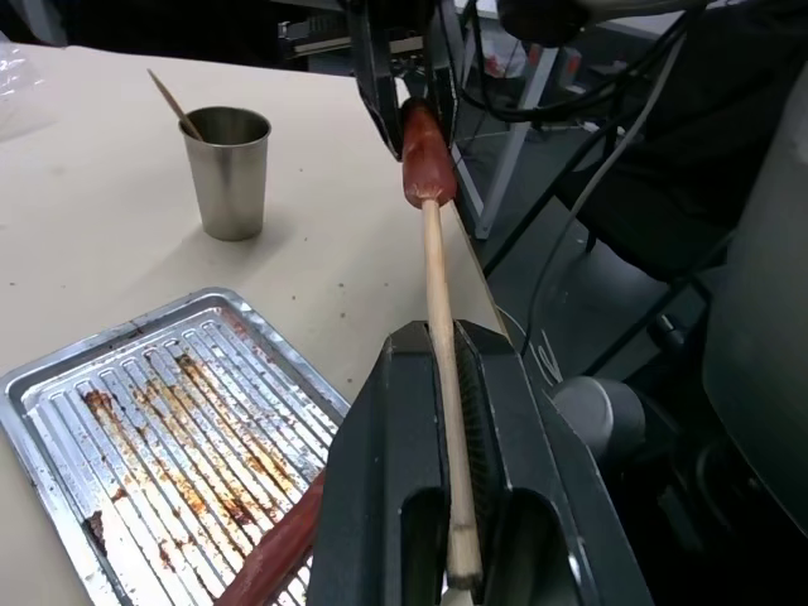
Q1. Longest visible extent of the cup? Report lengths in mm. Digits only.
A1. 98

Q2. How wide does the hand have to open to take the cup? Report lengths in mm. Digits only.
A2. 51

